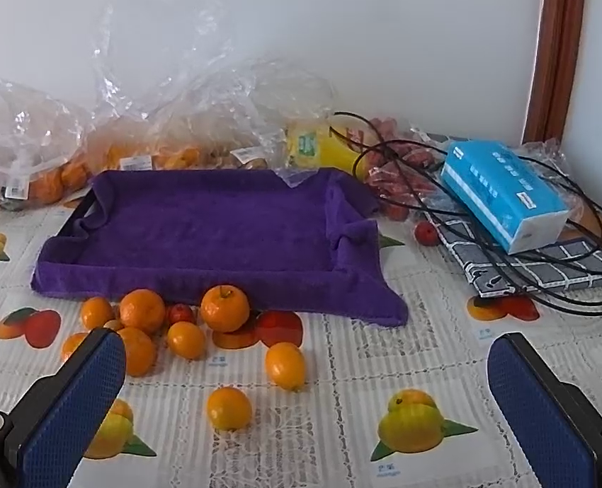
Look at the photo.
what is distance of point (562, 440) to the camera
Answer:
Point (562, 440) sits about 69 mm away.
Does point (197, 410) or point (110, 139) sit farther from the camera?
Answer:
That would be point (110, 139).
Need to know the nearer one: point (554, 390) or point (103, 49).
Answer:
Pretty sure it's point (554, 390).
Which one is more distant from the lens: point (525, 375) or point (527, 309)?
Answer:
Probably point (527, 309).
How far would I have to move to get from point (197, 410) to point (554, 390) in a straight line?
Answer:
Looks like 300 mm.
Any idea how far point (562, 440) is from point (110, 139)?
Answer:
About 594 mm apart.
